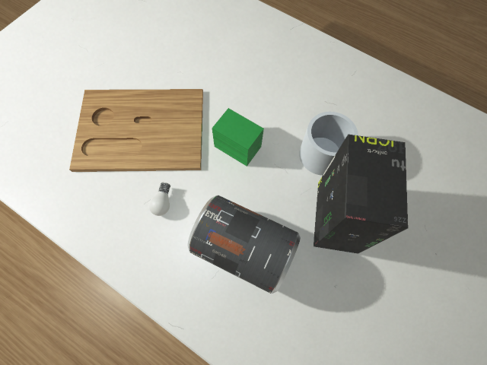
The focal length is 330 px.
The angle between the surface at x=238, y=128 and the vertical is 90 deg.
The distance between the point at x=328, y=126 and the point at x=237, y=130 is 125 millimeters.
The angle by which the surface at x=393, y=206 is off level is 0 deg.
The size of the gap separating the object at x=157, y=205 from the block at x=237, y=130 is 84 millimeters.
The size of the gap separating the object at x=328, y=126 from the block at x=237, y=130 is 54 millimeters.
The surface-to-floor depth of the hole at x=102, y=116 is 6 millimeters.
